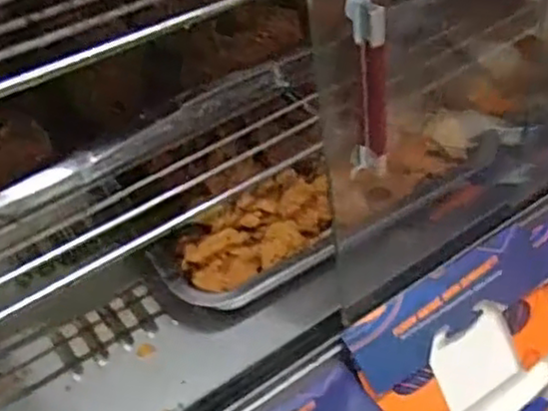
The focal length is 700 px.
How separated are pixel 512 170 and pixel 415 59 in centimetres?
14.1

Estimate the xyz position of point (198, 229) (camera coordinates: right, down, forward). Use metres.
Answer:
(-0.059, 0.020, 0.568)

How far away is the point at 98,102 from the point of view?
514 mm

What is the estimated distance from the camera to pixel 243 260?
0.53 meters

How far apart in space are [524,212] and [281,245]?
19.7 cm

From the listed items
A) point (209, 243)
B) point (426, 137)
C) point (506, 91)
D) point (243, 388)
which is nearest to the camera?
point (243, 388)

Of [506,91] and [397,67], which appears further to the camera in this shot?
[506,91]

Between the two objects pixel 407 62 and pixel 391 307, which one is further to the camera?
pixel 407 62

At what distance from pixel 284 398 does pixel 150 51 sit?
265 mm

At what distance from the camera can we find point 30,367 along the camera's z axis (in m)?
0.53

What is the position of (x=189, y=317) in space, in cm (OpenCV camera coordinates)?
(-6.3, 8.5, 54.0)

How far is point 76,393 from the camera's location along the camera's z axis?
51.3 centimetres

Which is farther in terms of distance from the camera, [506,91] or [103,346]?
[506,91]

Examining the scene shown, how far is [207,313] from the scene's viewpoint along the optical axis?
0.54 metres

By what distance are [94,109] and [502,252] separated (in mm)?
319

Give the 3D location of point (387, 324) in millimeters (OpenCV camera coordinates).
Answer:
(82, 86, 500)

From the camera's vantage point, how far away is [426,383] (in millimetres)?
508

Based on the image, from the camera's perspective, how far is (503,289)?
530 mm

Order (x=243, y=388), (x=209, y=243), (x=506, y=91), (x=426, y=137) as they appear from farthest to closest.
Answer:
(x=506, y=91), (x=426, y=137), (x=209, y=243), (x=243, y=388)

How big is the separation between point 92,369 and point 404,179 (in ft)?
0.92

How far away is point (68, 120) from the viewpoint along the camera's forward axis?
50.6cm

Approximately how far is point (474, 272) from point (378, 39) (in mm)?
247

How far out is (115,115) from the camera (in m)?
0.53
